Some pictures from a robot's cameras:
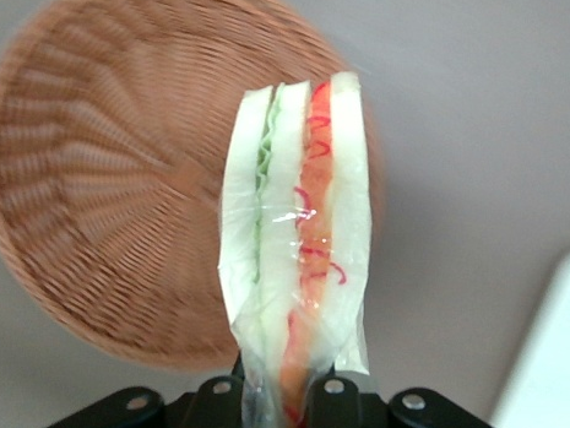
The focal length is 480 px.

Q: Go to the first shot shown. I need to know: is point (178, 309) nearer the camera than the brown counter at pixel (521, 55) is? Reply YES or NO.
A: NO
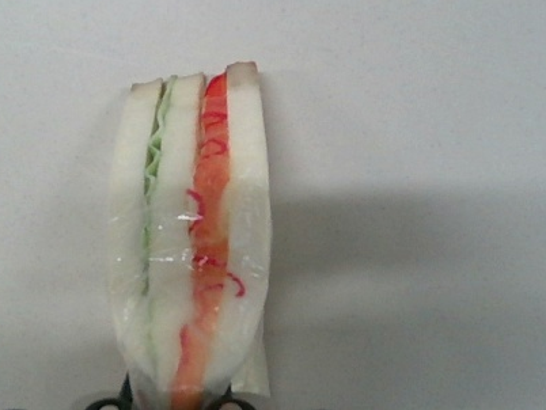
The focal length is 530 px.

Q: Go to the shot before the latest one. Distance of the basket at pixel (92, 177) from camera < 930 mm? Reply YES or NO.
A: YES
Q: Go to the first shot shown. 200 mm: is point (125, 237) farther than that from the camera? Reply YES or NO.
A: YES
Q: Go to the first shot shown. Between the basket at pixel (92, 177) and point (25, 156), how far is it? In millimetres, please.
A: ~49 mm
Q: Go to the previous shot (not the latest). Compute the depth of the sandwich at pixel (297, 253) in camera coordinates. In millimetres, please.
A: That's 142 mm.
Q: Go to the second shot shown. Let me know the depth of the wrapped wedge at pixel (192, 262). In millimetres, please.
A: Approximately 135 mm.
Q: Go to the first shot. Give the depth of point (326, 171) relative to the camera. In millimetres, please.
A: It's roughly 152 mm from the lens.
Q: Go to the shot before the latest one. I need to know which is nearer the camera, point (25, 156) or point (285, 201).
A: Point (285, 201) is closer to the camera.
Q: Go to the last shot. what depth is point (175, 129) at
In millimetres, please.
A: Looks like 164 mm.
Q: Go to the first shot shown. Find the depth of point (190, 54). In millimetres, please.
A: It's about 362 mm away.
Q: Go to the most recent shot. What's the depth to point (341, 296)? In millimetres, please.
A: Maybe 221 mm.
